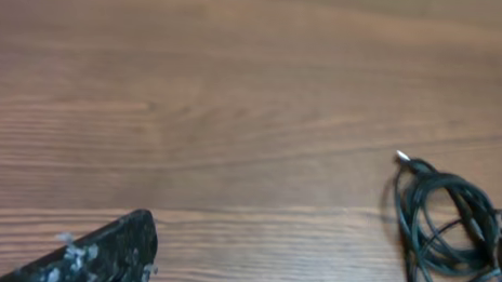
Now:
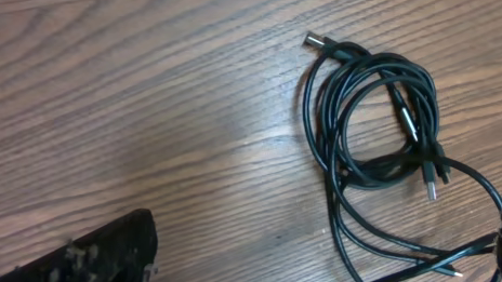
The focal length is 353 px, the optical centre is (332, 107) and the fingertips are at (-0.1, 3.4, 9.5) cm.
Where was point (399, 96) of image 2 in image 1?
[467, 210]
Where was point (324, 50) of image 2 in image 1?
[407, 166]
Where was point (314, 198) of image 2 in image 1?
[395, 269]
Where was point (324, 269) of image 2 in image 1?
out of view
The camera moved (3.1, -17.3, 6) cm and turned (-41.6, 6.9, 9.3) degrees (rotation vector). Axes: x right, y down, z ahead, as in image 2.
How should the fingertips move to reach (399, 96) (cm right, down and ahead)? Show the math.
In image 1: (467, 210)
Lens distortion: small
Without the rotation = (467, 210) rotated by (41.6, -6.9, -9.3) degrees = (421, -80)
Disparity in y = -80 − 96 = -176 px
Pixels from centre = -80 − 107 = -187 px
Depth = (focal length × move down − pixels from centre × move ahead) ÷ disparity = (353 × (-17.3) − (-187) × 6) ÷ (-176) = (-6106.9 − (-1122)) ÷ (-176) = -4984.9 ÷ (-176) = 28.3 cm
Right of the camera = (x − centre x) × depth ÷ focal length = (399 − 332) × 28.3 ÷ 353 = 5.4 cm
Down from the camera = (y − centre y) × depth ÷ focal length = (96 − 107) × 28.3 ÷ 353 = -0.9 cm
From the fingertips = (right, down, depth) − fingertips = (5.4, -0.9, 28.3) − (-0.1, 3.4, 9.5) = (5.5, -4.3, 18.8) cm
If I closed now, would that point be between the fingertips? no
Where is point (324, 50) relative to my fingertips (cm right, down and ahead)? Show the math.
In image 1: (407, 166)
Lens distortion: small
Without the rotation = (407, 166) rotated by (41.6, -6.9, -9.3) degrees = (357, -124)
Disparity in y = -124 − 50 = -174 px
Pixels from centre = -124 − 107 = -231 px
Depth = (focal length × move down − pixels from centre × move ahead) ÷ disparity = (353 × (-17.3) − (-231) × 6) ÷ (-174) = (-6106.9 − (-1386)) ÷ (-174) = -4720.9 ÷ (-174) = 27.1 cm
Right of the camera = (x − centre x) × depth ÷ focal length = (324 − 332) × 27.1 ÷ 353 = -0.6 cm
Down from the camera = (y − centre y) × depth ÷ focal length = (50 − 107) × 27.1 ÷ 353 = -4.4 cm
From the fingertips = (right, down, depth) − fingertips = (-0.6, -4.4, 27.1) − (-0.1, 3.4, 9.5) = (-0.5, -7.8, 17.6) cm
If I closed now, would that point be between the fingertips? no
